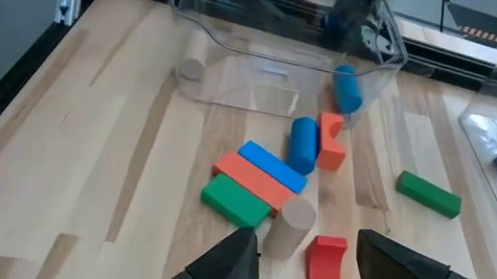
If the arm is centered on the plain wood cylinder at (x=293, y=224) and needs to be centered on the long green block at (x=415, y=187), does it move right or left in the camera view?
Right
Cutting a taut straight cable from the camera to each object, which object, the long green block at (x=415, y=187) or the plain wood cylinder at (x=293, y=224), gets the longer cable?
The long green block
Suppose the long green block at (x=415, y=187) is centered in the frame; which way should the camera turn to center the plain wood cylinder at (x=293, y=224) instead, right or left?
Left
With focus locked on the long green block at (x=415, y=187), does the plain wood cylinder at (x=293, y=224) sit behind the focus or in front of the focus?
In front of the focus
